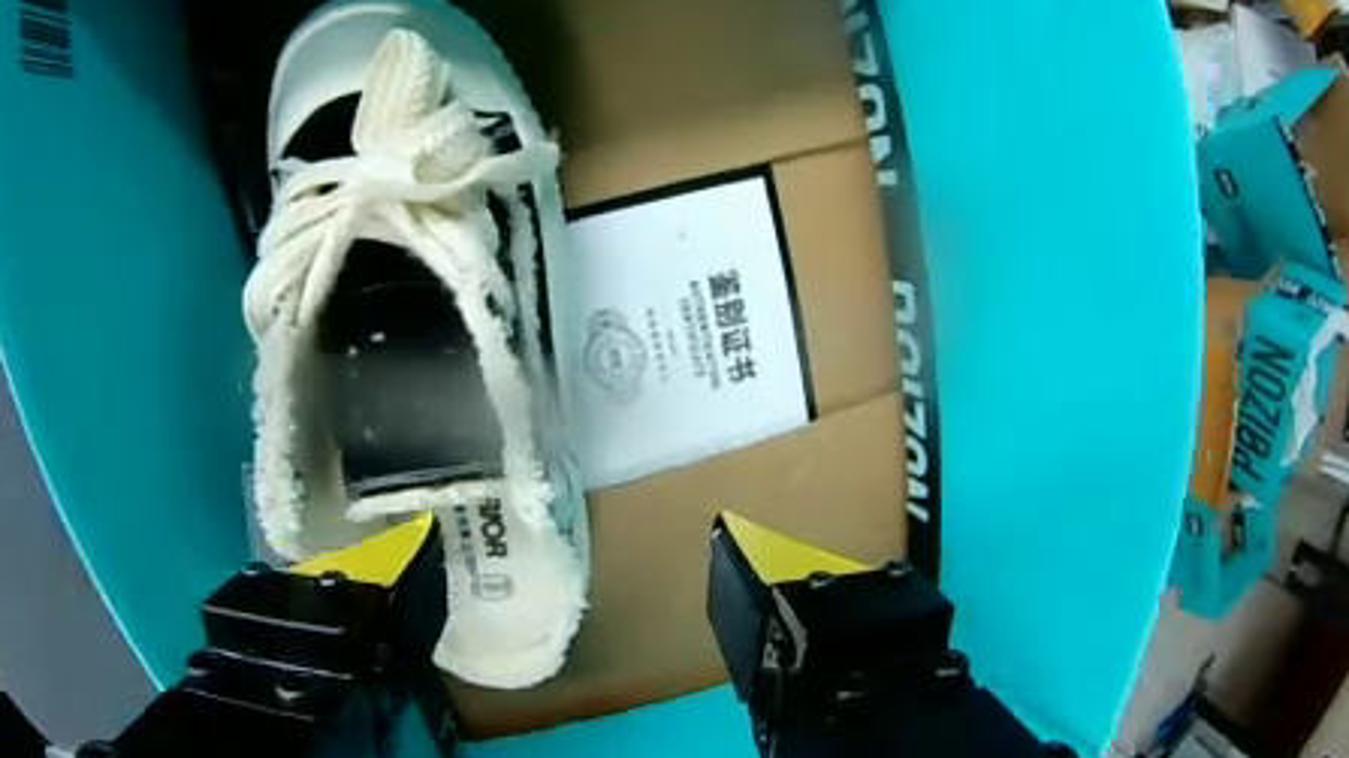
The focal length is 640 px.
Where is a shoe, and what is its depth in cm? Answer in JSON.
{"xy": [402, 291], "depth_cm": 18.1}
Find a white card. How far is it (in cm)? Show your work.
Location: (689, 366)
Edges: (646, 203), (704, 456)
Size in the image = √((704 - 646)² + (456 - 203)²) = 260 px
Physical size ≈ 11.1 cm
Distance from the camera = focal length × physical size / size in the image = 640 × 11.1 / 260 = 27.3 cm
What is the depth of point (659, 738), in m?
0.258
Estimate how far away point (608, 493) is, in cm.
26.7
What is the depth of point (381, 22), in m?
0.182
